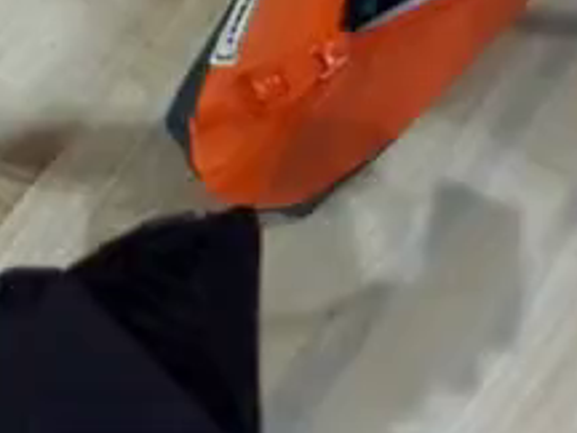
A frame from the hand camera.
**Let me know the depth of the spot at pixel (x=273, y=268).
(A) 10.3 cm
(B) 5.0 cm
(C) 21.1 cm
(D) 43.3 cm**
(D)

**From where this photo was taken, how far away is the spot at pixel (x=527, y=108)?
(A) 162.2 cm
(B) 85.5 cm
(C) 45.1 cm
(D) 23.8 cm**
(C)

**How far away from the viewer does the spot at pixel (x=188, y=86) sit?
(A) 76.5 cm
(B) 42.3 cm**
(B)

